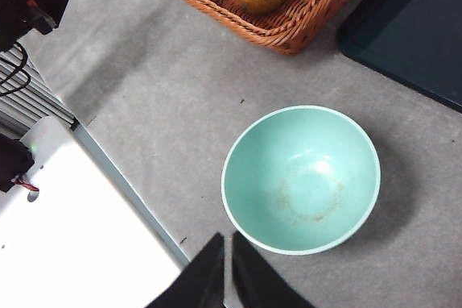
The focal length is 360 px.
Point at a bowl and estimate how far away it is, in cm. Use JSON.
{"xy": [301, 176], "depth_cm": 32.8}
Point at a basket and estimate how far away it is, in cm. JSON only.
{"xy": [286, 29], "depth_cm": 32.7}
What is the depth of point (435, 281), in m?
0.260
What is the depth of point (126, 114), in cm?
45.4
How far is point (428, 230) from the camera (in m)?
0.274
